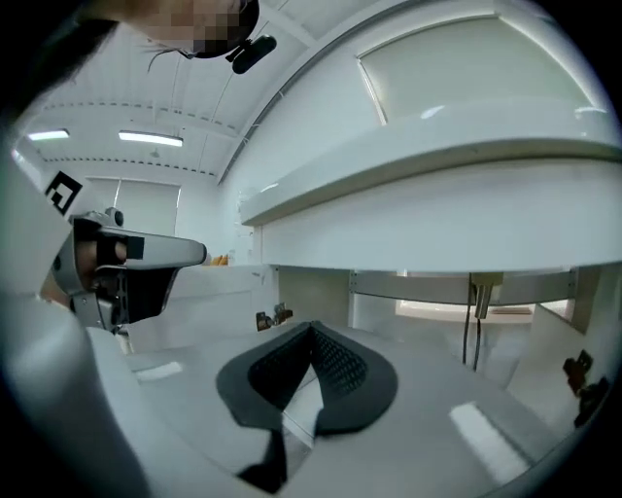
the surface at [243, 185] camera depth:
201 centimetres.
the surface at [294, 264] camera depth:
26 centimetres.
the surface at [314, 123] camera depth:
94 centimetres.
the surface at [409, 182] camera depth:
14 centimetres.
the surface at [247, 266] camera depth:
28 centimetres.
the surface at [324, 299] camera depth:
49 centimetres.
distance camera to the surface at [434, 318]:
41 centimetres.
